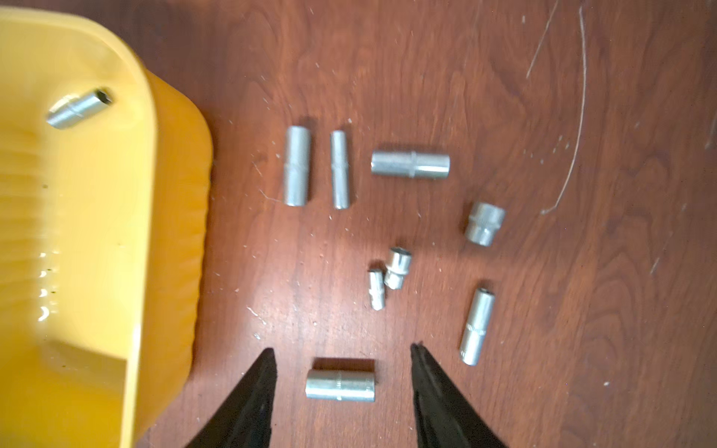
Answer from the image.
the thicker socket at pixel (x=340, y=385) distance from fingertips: 3.6 inches
